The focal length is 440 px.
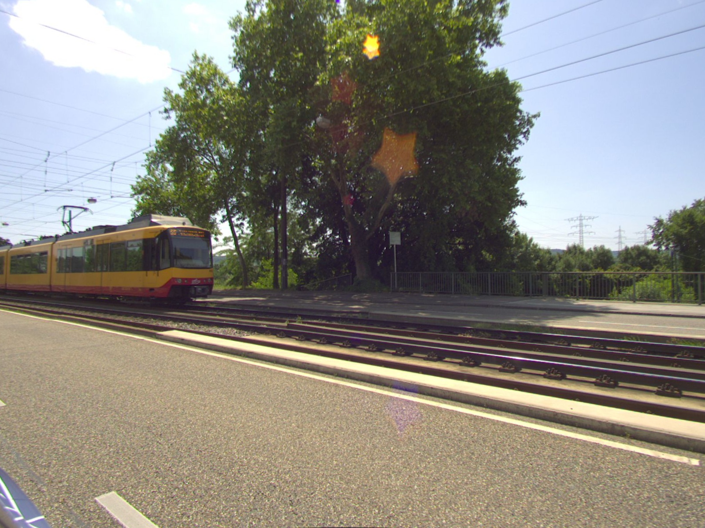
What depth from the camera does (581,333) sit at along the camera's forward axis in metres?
9.88

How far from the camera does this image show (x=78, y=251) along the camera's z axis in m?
23.0

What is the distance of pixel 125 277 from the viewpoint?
19.1m

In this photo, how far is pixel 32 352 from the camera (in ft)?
26.3

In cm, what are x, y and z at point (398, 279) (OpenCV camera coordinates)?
(304, 99, 2877)

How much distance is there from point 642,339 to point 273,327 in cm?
831

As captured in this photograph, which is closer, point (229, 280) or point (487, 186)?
point (229, 280)

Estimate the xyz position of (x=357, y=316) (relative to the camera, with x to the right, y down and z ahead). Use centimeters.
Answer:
(15, 163, 1421)

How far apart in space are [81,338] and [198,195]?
31.3 metres

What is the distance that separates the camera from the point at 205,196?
36.2 meters

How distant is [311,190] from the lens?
3713 centimetres

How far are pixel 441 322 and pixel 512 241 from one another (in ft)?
80.3

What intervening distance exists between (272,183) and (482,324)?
99.2ft

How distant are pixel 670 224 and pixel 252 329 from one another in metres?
64.2

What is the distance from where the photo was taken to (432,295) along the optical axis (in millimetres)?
24319

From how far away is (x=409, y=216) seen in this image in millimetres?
31447

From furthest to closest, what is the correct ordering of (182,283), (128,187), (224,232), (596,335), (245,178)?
1. (128,187)
2. (245,178)
3. (224,232)
4. (182,283)
5. (596,335)

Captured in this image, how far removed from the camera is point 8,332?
1126 centimetres

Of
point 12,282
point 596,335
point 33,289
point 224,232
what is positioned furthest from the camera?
point 12,282

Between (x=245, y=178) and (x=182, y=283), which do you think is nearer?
(x=182, y=283)

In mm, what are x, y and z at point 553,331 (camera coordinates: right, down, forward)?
(4368, 1436, 9620)

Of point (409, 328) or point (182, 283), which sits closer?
point (409, 328)

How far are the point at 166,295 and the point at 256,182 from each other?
10.7m
